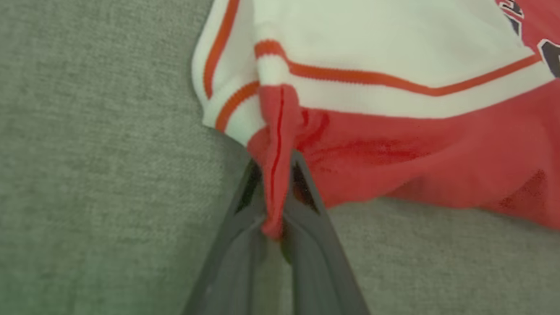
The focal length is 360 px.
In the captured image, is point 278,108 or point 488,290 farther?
point 488,290

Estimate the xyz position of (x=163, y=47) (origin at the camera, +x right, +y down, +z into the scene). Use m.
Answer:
(-0.033, -0.032, 0.098)

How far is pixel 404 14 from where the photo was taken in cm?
12.6

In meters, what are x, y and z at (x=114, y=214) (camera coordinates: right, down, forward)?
(-0.037, 0.013, 0.079)

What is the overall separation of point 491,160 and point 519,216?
38 millimetres

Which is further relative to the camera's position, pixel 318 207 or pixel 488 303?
pixel 488 303

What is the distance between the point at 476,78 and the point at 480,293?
0.074 meters

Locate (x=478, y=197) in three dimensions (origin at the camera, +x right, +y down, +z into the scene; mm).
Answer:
(65, 13, 119)

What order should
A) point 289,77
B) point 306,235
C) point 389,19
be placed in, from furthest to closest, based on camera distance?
point 389,19 > point 289,77 > point 306,235

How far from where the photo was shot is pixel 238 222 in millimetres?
74

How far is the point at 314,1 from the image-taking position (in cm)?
11.0

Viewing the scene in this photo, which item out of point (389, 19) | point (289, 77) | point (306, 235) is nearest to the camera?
point (306, 235)

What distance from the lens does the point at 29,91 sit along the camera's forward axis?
0.079 m

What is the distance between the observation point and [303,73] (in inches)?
3.87

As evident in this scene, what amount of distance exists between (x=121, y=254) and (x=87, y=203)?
14 millimetres

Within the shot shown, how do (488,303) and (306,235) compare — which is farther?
(488,303)

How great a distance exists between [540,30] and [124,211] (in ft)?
0.849

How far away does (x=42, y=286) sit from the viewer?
0.070 meters

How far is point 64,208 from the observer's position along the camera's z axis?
75mm

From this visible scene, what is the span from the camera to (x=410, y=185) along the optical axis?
10.9 centimetres

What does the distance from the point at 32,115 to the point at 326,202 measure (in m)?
0.076

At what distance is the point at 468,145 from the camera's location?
0.116 metres
